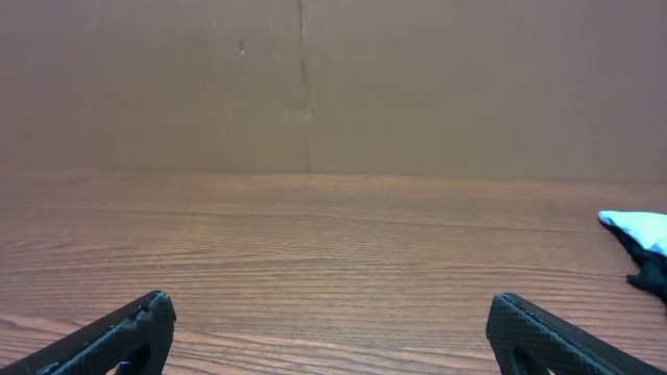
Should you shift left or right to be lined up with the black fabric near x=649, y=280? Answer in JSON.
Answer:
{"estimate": "right"}
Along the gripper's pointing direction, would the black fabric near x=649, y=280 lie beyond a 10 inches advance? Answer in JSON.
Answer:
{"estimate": false}
